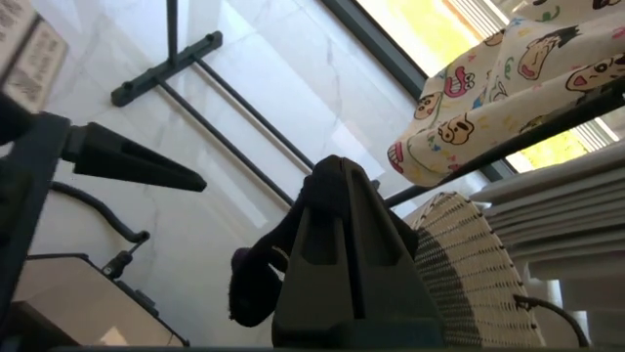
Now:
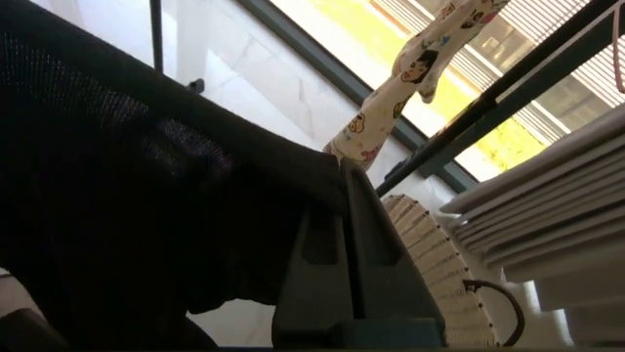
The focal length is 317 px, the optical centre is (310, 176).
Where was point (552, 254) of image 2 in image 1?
[587, 256]
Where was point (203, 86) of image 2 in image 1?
[221, 40]
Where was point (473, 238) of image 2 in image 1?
[502, 231]
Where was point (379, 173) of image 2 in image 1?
hidden
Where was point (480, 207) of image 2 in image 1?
[516, 199]
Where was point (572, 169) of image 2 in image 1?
out of view
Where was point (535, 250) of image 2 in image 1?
[569, 250]
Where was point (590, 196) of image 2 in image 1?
out of view
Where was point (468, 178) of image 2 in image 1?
[502, 165]
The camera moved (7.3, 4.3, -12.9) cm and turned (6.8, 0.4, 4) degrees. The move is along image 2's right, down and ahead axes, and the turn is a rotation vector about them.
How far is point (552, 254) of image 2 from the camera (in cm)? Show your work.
Same point in image 1: (587, 256)
Lens distortion: small
Without the rotation = (587, 256) rotated by (-6.8, -0.4, -4) degrees = (599, 276)
Disparity in x = 599 - 552 = 47 px
Pixels from centre = 599 - 310 = 289 px
Depth = (focal length × move right - pixels from centre × move ahead) / disparity = (317 × 7.3 - 289 × (-12.9)) / 47 = (2314.1 - (-3728.1)) / 47 = 6042.2 / 47 = 128.6 cm
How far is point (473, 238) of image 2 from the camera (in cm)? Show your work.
Same point in image 1: (502, 231)
Lens distortion: small
Without the rotation = (502, 231) rotated by (-6.8, -0.4, -4) degrees = (509, 256)
Disparity in x = 509 - 473 = 36 px
Pixels from centre = 509 - 310 = 199 px
Depth = (focal length × move right - pixels from centre × move ahead) / disparity = (317 × 7.3 - 199 × (-12.9)) / 36 = (2314.1 - (-2567.1)) / 36 = 4881.2 / 36 = 135.6 cm
